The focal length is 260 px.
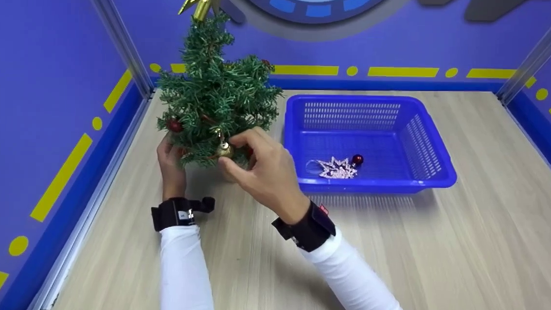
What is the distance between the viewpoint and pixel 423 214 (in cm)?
58.1

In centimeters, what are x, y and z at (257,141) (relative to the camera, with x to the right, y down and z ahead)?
(-2.6, -2.0, 37.5)

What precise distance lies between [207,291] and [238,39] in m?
0.643

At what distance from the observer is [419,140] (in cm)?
63.3

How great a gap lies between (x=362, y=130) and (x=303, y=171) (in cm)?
22.3

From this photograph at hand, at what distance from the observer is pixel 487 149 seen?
0.684 metres

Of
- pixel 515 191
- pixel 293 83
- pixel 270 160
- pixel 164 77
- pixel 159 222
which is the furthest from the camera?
pixel 293 83

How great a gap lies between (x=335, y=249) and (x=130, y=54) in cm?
78.5

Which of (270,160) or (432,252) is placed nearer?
(270,160)

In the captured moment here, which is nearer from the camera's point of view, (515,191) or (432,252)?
(432,252)

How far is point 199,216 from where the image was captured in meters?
0.585

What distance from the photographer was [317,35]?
0.747 meters

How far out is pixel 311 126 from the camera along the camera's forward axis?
2.333 feet

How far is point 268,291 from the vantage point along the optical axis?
0.497 meters

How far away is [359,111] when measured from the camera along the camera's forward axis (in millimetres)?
684

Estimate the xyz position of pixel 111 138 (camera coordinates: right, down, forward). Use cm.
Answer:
(-46.3, -4.6, 73.8)

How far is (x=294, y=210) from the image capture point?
1.232 feet

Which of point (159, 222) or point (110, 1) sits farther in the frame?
point (110, 1)

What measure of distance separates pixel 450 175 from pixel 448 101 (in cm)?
40.8

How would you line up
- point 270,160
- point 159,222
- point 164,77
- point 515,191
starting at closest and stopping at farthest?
point 270,160 < point 164,77 < point 159,222 < point 515,191

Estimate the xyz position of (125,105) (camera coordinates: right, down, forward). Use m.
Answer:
(-0.460, -0.153, 0.796)

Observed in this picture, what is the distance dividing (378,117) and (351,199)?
0.814ft

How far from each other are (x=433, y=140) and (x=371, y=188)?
17.6 centimetres
